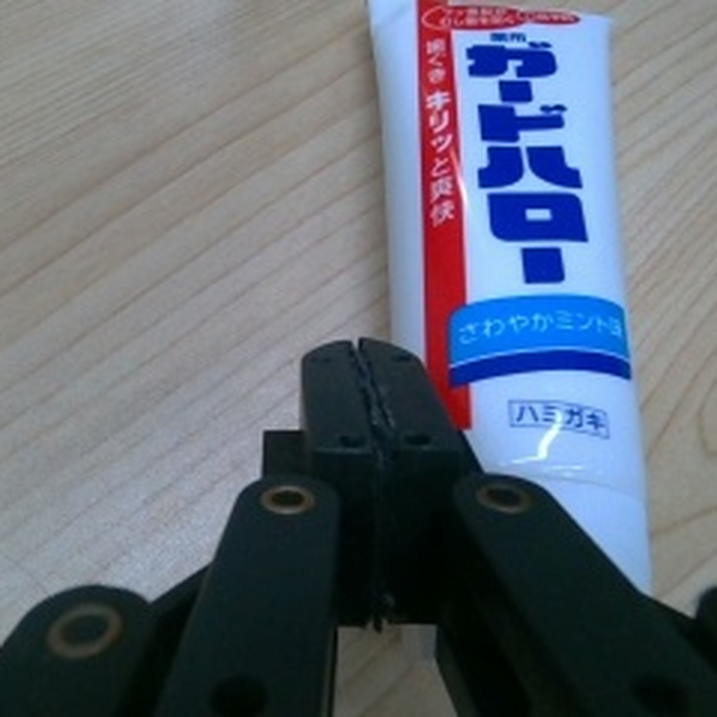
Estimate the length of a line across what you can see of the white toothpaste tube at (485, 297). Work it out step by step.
Real span ≈ 3.9 cm
Endpoints: (393, 305), (622, 286)
Span in the image = √((622 - 393)² + (305 - 286)²) = 230 px
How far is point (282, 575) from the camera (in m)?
0.060
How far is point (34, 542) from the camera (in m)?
0.124
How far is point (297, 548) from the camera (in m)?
0.064
